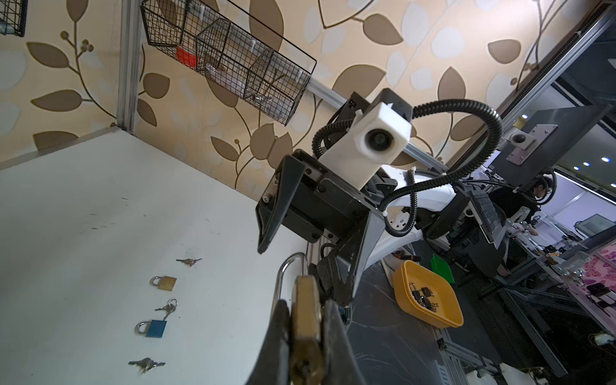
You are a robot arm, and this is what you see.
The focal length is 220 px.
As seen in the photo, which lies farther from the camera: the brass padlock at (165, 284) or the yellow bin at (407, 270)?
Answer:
The yellow bin.
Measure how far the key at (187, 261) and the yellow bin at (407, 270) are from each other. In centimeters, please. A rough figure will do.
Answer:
Straight line: 74 cm.
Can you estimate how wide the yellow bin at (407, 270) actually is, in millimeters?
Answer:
Something like 259 mm.
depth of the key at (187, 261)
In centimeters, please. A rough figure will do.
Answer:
Depth: 50 cm.
